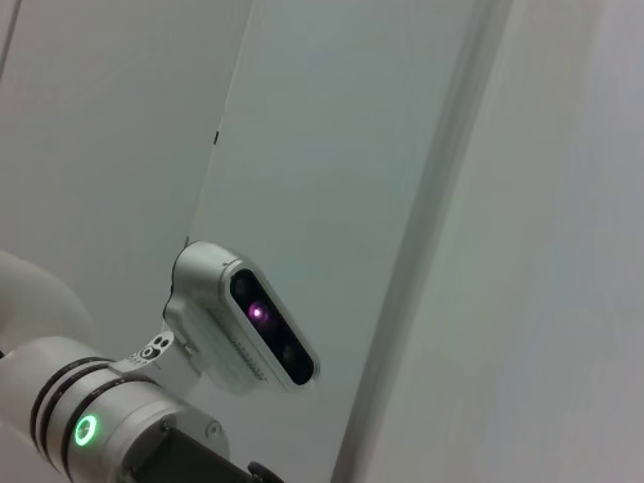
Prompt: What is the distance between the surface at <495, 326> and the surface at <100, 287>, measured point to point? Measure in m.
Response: 0.763 m

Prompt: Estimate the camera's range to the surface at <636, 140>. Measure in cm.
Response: 79.5 cm

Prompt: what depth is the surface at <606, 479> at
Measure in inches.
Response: 27.5 in

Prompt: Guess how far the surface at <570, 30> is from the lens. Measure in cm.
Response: 99.3 cm

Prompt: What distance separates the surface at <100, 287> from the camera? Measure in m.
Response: 1.415 m

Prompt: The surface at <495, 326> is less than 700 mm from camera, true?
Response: no

